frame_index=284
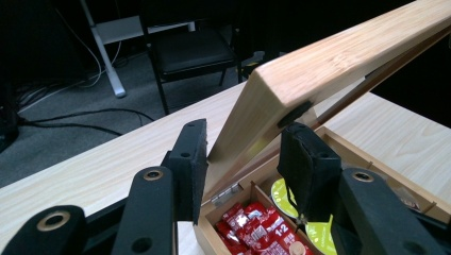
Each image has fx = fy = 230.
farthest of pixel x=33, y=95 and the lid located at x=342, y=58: pixel x=33, y=95
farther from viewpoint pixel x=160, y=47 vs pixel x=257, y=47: pixel x=257, y=47
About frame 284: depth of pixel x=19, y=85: 1.81m
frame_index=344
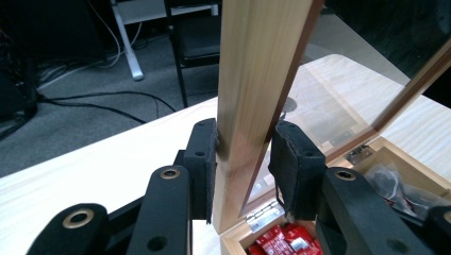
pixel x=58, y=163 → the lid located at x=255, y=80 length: 0.39m
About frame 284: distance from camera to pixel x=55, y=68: 1.57m
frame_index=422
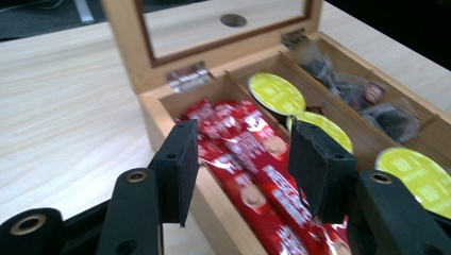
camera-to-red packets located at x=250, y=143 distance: 0.16m
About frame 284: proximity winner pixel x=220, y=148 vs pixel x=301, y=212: pixel x=301, y=212
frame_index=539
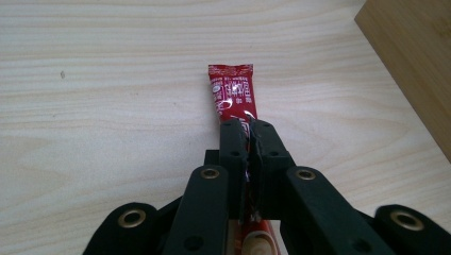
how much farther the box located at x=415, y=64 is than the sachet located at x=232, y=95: 0.03m
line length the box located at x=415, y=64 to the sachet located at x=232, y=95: 0.13m
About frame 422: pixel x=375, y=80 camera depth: 0.24m
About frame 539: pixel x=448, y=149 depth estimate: 0.14m
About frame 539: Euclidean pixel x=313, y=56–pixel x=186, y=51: 0.09m
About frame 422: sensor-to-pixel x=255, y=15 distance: 0.44m
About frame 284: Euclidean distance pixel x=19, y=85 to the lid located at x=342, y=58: 2.43m
